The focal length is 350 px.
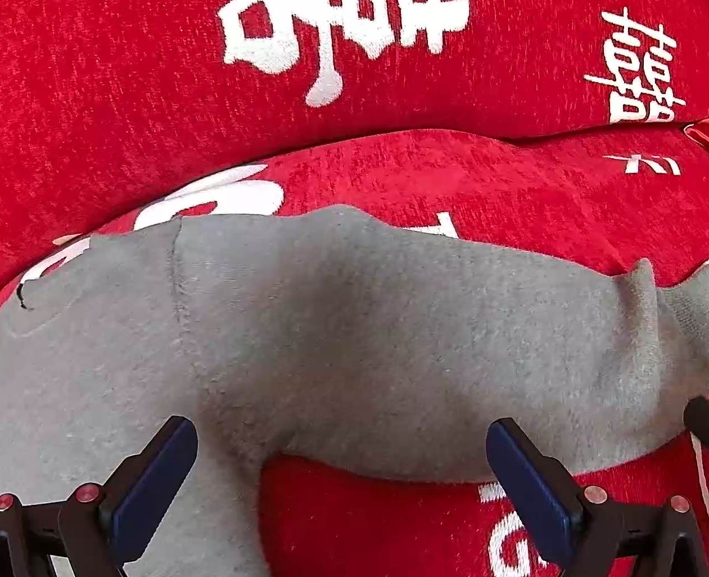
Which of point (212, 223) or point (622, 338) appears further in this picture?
point (212, 223)

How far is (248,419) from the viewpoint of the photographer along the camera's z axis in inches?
5.63

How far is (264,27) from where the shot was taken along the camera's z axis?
0.18 m

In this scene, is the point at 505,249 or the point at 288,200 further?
the point at 288,200

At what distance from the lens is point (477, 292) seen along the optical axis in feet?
0.58

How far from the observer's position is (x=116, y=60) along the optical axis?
0.16 metres

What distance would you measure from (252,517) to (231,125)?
0.26 m

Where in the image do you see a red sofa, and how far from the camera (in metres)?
(449,554), 0.108 metres

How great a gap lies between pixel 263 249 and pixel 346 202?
7.1 cm

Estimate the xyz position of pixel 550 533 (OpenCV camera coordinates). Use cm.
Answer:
(4.9, 5.7, 5.9)

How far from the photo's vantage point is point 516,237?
21.0 centimetres

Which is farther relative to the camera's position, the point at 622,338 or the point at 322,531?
the point at 622,338

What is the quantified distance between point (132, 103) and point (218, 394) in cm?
21.8

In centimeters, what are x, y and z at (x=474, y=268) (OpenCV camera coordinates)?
(6.7, -1.2, 18.5)

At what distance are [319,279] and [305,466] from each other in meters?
0.10

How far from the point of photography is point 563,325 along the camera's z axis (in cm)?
16.2

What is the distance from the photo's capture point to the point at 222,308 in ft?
0.60

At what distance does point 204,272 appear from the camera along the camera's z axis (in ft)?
0.66

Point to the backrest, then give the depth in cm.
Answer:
(112, 104), 18.5 cm
